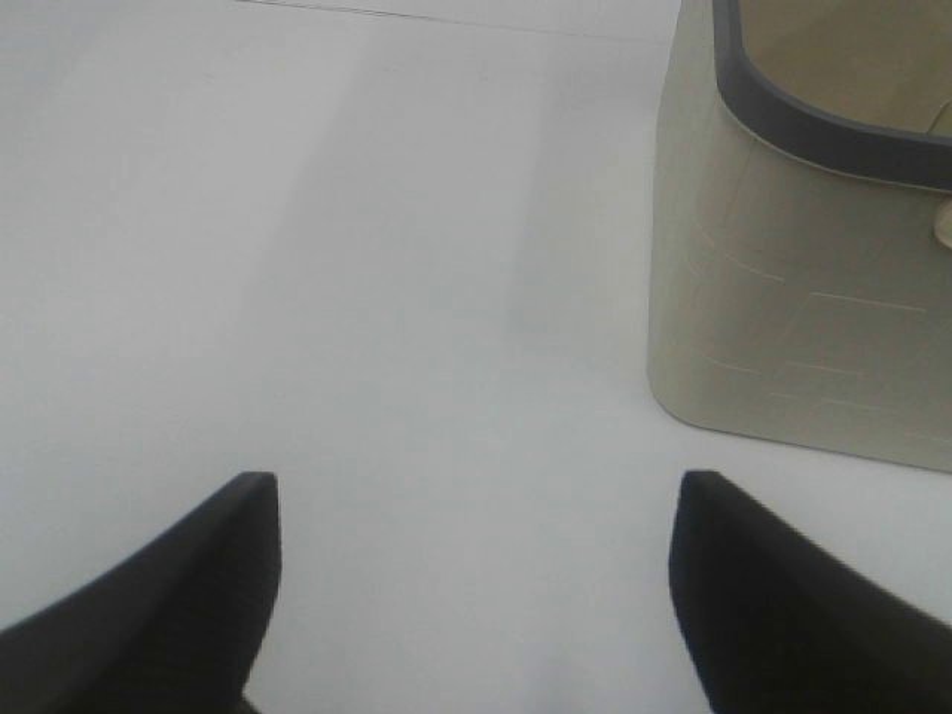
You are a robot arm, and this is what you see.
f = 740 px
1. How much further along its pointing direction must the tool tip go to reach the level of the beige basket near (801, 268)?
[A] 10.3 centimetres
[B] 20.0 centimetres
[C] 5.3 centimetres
B
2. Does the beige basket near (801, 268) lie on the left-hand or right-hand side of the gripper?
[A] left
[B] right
B
